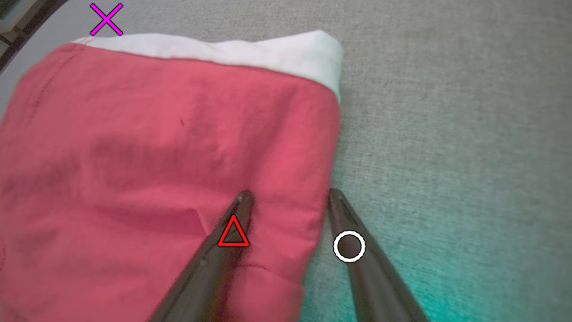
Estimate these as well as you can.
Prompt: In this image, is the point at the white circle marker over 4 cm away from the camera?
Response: yep

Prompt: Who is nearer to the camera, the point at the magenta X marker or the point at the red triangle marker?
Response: the point at the red triangle marker

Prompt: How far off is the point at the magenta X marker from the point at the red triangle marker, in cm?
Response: 30.5 cm

